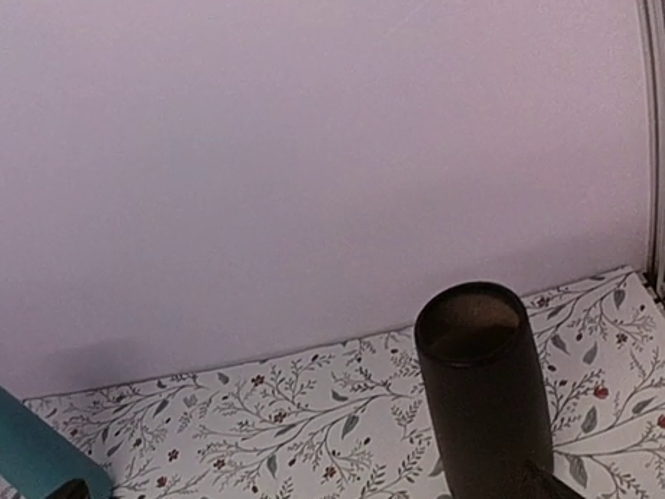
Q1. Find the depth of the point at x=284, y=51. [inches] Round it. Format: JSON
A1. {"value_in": 17}

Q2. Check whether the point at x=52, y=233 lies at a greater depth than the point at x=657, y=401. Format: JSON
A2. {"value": true}

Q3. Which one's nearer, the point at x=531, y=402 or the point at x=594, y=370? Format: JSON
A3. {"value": "point at x=531, y=402"}

